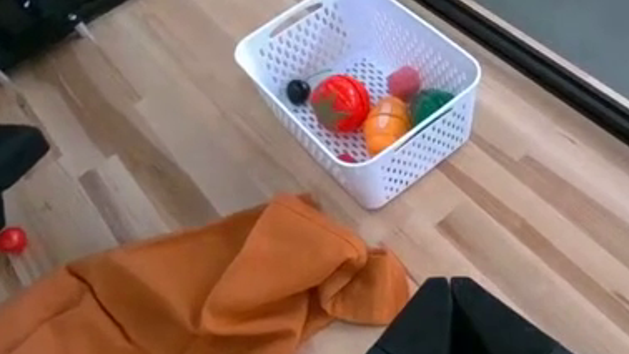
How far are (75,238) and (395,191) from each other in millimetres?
304

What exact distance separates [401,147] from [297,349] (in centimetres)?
17.9

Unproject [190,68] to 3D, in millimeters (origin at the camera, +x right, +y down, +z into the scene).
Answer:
(-134, -120, 644)

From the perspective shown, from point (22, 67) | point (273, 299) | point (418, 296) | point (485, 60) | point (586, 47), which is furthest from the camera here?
point (586, 47)

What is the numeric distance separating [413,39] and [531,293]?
0.252m

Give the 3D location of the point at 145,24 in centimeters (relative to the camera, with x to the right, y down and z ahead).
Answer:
(-19.9, -18.4, 70.9)

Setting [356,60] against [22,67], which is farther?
[22,67]

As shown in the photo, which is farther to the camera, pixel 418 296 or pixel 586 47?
pixel 586 47

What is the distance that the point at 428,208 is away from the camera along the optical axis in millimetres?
471

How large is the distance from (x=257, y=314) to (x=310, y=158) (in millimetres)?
173

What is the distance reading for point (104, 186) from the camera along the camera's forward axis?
0.575 meters

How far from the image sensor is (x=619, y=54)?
5.152 feet

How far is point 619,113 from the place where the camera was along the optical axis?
1.514 feet

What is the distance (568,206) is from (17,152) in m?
0.452

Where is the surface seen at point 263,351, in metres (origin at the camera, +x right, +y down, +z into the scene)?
(-0.037, 0.133, 0.416)

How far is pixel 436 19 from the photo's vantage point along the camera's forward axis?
1.981 feet

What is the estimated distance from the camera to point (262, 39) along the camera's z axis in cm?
52.4

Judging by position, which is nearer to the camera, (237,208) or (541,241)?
(541,241)

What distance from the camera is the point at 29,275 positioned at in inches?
21.10

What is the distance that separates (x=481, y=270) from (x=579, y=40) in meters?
1.491

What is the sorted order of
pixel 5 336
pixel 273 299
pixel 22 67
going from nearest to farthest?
pixel 273 299, pixel 5 336, pixel 22 67

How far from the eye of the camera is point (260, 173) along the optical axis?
0.538 metres

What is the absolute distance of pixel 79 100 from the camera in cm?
65.7
